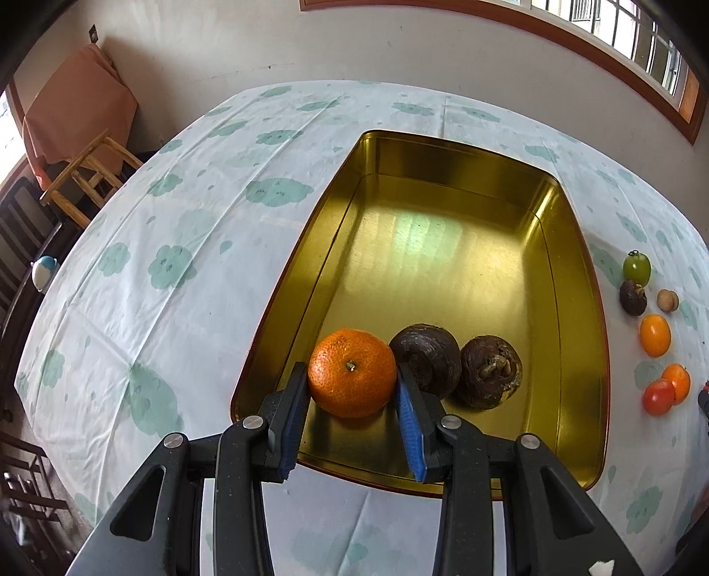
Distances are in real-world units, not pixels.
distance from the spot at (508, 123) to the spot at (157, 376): 54.1 cm
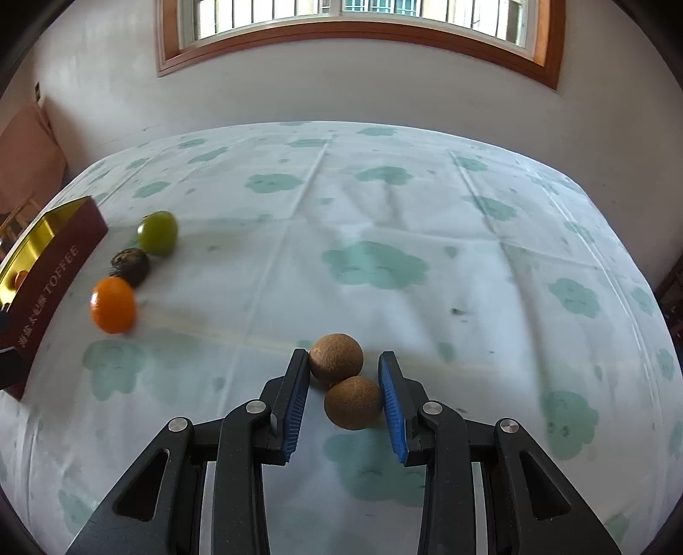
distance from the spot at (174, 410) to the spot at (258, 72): 98.6 cm
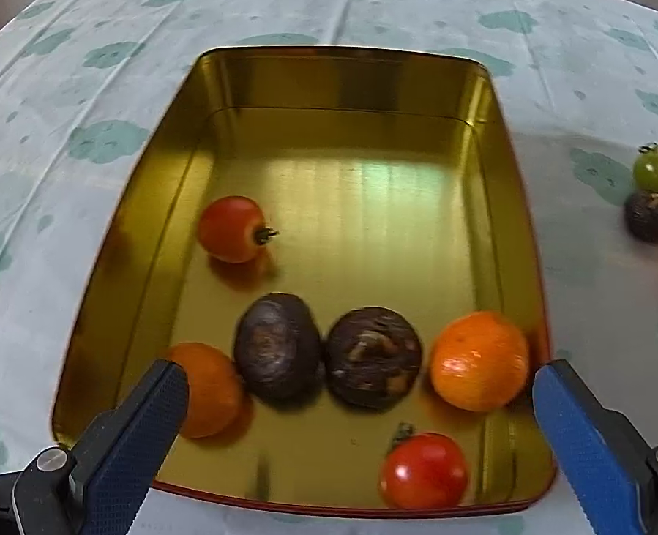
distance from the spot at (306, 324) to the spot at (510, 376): 7.8 cm
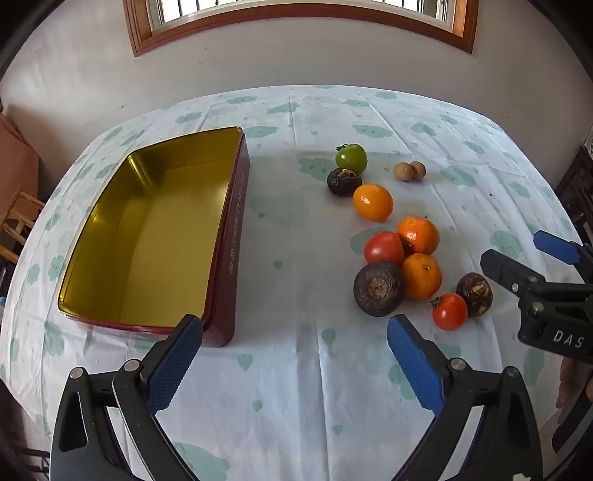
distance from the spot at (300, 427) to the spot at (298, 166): 25.9 cm
